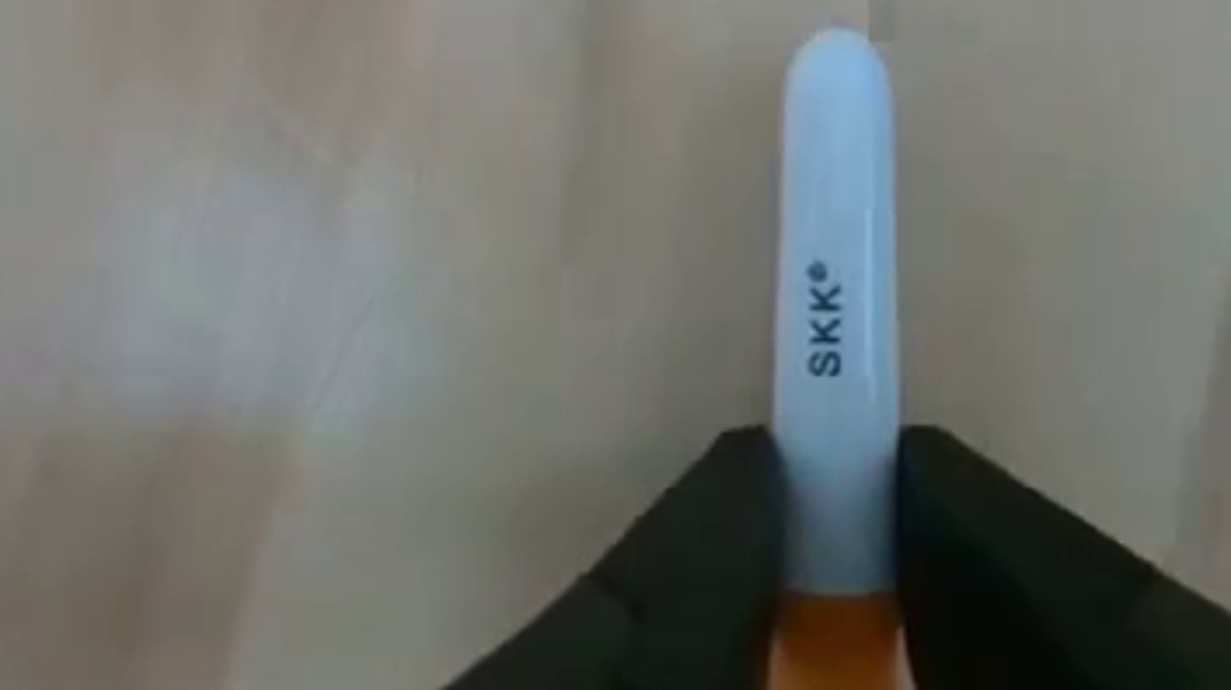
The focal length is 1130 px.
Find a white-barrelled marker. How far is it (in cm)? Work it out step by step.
Position in the image: (835, 423)
Edge pixels: (835, 29), (835, 594)
Apparent size = 594 - 29 = 565 px
Actual size ≈ 4.8 cm
Distance = focal length * actual size / apparent size = 1130 * 4.8 / 565 = 9.6 cm
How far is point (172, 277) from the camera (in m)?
0.10
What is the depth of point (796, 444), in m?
0.09
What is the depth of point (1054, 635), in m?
0.07
